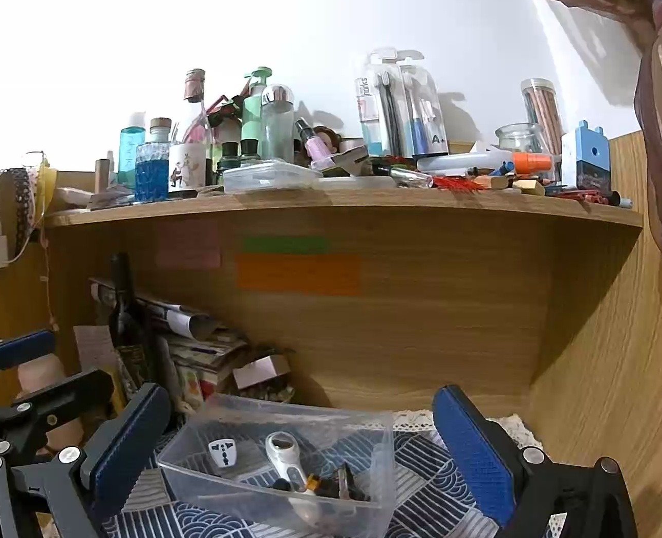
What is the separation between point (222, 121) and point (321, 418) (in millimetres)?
476

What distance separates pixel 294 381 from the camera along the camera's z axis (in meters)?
0.528

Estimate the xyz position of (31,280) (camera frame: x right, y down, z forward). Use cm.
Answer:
(-45.3, 0.2, 32.1)

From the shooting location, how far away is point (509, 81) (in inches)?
15.46

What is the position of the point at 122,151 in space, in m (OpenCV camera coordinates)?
(-0.320, -0.196, 0.395)

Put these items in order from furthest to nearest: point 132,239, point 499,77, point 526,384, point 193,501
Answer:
point 132,239, point 526,384, point 499,77, point 193,501

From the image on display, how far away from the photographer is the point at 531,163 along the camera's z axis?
0.243m

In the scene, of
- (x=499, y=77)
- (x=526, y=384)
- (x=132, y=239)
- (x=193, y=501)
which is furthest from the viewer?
(x=132, y=239)

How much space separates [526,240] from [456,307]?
0.502ft

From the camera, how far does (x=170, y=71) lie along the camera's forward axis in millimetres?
500

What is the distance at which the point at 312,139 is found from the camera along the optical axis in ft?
1.215

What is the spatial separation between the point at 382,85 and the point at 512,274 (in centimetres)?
33.0

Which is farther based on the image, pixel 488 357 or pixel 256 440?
pixel 488 357

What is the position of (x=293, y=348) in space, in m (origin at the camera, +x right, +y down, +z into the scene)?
(-0.063, 0.134, 0.521)

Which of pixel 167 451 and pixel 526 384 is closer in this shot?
pixel 167 451

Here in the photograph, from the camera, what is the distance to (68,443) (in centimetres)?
30.2

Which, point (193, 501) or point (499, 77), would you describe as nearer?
point (193, 501)

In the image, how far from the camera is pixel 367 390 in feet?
1.658

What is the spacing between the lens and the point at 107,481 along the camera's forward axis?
0.168 feet

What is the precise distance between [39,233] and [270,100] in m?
0.397

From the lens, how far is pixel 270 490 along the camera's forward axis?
0.792 feet

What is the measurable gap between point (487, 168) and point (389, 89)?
8.37 inches

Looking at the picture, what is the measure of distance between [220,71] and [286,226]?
13.10 inches
